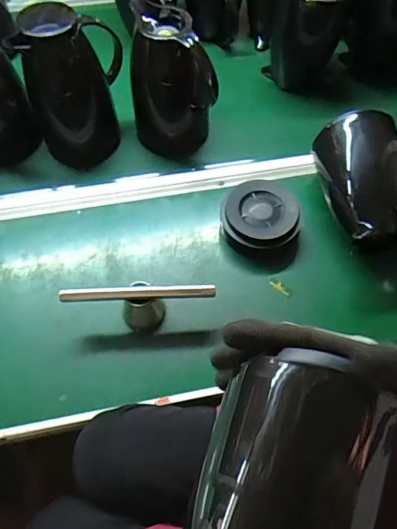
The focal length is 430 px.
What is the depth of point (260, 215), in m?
0.650
